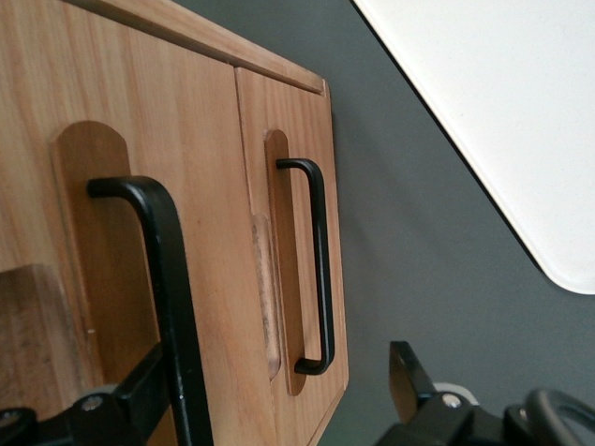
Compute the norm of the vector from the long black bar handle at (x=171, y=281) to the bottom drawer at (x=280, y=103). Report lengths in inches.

7.5 inches.

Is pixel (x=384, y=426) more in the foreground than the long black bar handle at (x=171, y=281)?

Nope.

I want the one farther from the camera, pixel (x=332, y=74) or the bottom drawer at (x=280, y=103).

Pixel (x=332, y=74).

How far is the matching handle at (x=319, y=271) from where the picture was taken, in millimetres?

268 millimetres.

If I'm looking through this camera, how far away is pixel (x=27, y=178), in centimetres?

11.6 centimetres.

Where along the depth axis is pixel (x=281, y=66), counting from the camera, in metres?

0.282 metres.

